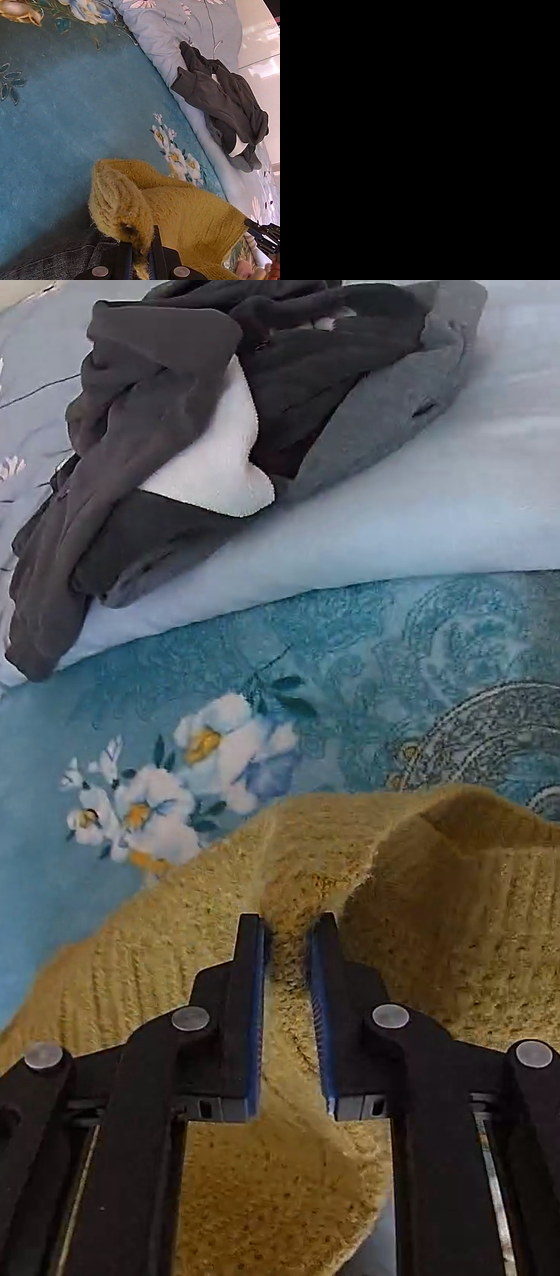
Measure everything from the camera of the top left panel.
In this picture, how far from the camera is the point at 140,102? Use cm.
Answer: 46.9 cm or so.
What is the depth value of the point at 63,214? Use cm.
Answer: 25.2 cm, roughly.
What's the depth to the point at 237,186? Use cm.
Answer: Roughly 66.2 cm from the viewpoint.
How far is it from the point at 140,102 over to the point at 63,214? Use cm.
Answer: It's about 30.2 cm.
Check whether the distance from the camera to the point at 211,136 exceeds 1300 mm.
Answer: No
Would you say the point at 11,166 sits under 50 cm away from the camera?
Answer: Yes
